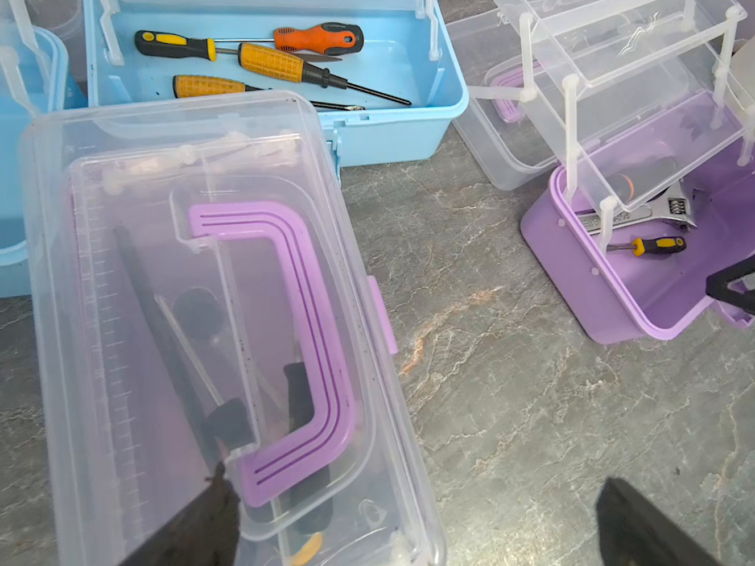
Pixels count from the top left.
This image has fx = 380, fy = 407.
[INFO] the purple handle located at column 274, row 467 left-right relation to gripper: Left.
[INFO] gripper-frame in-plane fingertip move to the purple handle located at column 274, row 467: 2.2 inches to the left; 1.8 inches down.
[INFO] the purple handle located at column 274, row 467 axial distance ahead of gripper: 1.8 inches.
